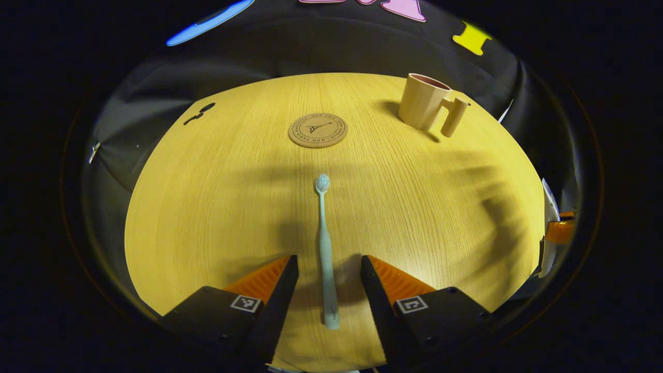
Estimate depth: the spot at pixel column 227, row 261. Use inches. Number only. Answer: 5.3
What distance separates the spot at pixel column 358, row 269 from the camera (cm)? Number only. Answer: 13.6
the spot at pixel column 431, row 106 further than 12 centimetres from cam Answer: yes
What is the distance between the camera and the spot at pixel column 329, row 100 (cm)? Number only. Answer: 28.5
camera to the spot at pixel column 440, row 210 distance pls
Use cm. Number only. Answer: 16.4
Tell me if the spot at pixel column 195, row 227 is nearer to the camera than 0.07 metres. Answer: no
